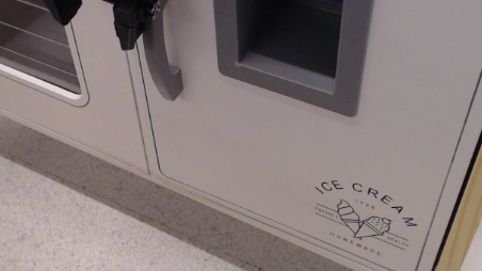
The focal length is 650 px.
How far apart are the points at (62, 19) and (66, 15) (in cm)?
0.6
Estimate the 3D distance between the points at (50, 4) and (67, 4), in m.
0.016
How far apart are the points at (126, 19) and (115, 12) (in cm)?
0.9
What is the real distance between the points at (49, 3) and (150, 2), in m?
0.085
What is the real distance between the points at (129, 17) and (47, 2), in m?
0.074
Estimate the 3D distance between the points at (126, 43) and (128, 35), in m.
0.012
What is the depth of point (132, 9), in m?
0.432
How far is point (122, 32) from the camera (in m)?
0.457
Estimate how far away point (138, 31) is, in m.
0.478
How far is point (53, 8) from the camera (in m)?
0.472
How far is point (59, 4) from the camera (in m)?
0.472
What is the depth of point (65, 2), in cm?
48.0
